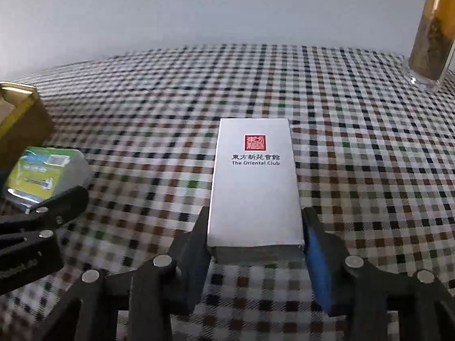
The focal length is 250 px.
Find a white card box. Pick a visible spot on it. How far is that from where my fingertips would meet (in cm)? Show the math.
Where the fingertips would meet: pixel (258, 216), depth ≈ 12.9 cm
White card box: pixel (256, 186), depth ≈ 10.9 cm
Ahead = object depth - fingertip depth = 10.9 - 12.9 = -2.0 cm
Right of the fingertips ≈ -0.1 cm
Down from the fingertips ≈ -2.0 cm
Distance = √(ahead² + right² + down²) = √((-2.0)² + (-0.1)² + (-2.0)²) = 2.8 cm
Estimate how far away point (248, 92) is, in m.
0.239
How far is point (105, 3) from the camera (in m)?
0.281
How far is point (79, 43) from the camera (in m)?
0.324
